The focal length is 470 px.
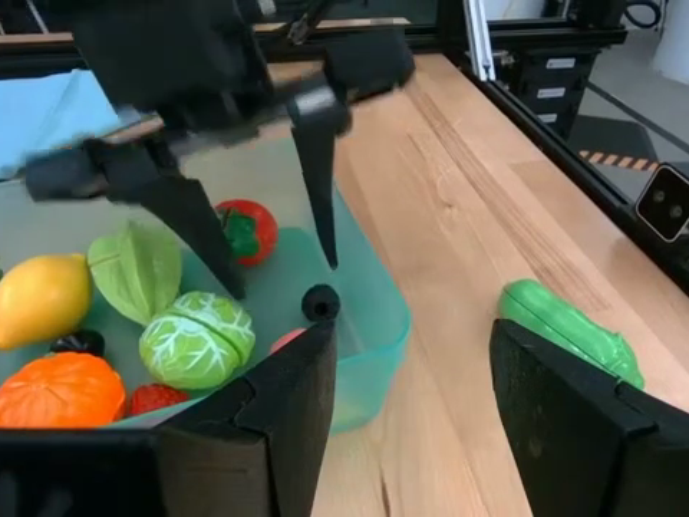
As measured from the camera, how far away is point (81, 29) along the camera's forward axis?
6.38 inches

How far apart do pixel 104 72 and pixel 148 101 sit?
0.64 inches

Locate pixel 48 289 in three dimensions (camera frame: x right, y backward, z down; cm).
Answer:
(-15.8, -25.8, 1.7)

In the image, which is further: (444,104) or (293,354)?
(444,104)

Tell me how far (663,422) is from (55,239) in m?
0.336

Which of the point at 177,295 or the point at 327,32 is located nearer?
the point at 177,295

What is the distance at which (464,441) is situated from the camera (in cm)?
21.8

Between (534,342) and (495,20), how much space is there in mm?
731

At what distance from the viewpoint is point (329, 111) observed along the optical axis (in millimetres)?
216

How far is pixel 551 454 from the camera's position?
7.5cm

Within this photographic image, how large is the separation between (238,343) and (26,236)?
0.562 feet

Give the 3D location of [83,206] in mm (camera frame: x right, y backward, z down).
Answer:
(-164, -304, -33)

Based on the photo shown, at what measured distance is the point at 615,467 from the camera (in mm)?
58

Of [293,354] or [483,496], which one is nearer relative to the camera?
[293,354]

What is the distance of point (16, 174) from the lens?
1.327ft

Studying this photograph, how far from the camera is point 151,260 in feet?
0.897

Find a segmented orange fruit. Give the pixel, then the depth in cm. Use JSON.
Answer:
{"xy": [61, 392], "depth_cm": 20.2}

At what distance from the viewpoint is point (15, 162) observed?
1.371 ft
